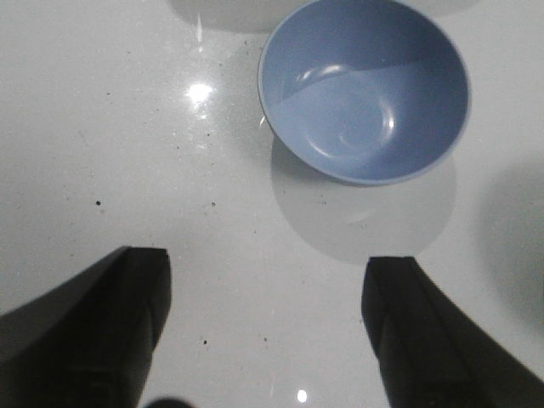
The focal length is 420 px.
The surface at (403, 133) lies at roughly 30.4 centimetres from the camera.
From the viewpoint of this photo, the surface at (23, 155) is 29.9 centimetres away.
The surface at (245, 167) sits 30.3 centimetres from the camera.
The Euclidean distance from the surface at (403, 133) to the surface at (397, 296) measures 23.1 centimetres.
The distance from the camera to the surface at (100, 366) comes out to 7.4 centimetres.
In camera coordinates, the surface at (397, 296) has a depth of 9.2 centimetres.
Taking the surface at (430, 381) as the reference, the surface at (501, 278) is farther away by 21.7 centimetres.
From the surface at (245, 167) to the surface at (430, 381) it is 24.2 centimetres.
